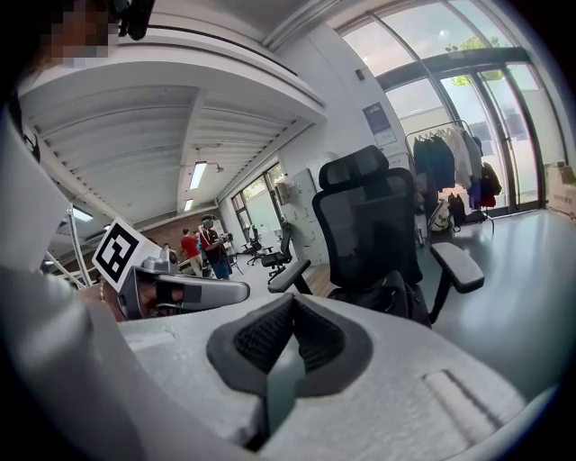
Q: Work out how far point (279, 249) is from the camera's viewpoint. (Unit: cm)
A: 320.2 centimetres.
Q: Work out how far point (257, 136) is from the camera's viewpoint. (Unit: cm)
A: 248.2 centimetres.
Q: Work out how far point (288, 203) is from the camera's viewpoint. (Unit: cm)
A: 268.0 centimetres.
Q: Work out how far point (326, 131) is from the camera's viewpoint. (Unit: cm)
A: 214.4 centimetres.
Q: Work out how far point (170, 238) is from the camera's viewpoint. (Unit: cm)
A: 416.6 centimetres.
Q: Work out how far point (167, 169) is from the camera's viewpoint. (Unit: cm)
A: 208.4 centimetres.
